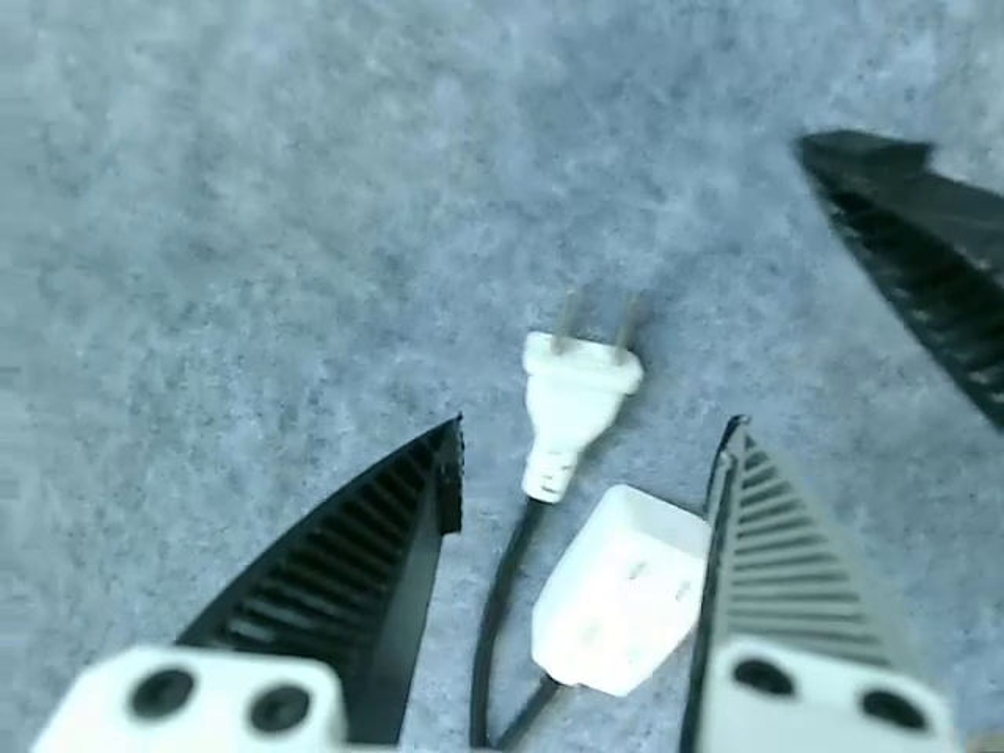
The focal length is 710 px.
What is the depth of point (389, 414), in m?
0.16
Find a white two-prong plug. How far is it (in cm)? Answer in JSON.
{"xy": [581, 380], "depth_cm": 14.7}
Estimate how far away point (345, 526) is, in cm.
10.4
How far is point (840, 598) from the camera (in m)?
0.08
